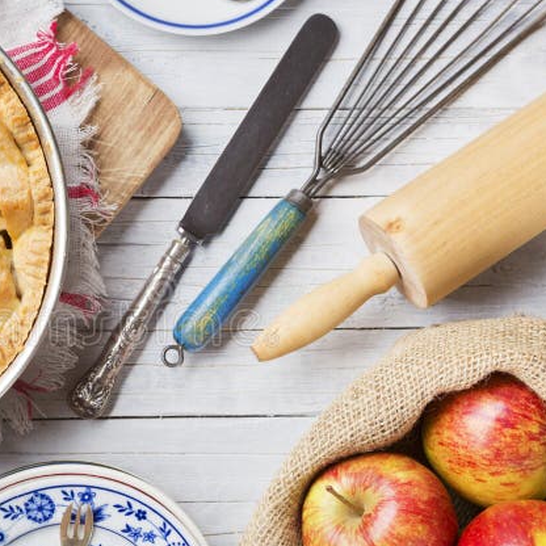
The depth of the red apple at (378, 525) is 69.9 centimeters.
The Euclidean distance from the vintage knife at (211, 204) to the red apple at (378, 525) measures 20.5 centimeters.
The photo places the vintage knife at (211, 204) at a depth of 79.5 centimeters.
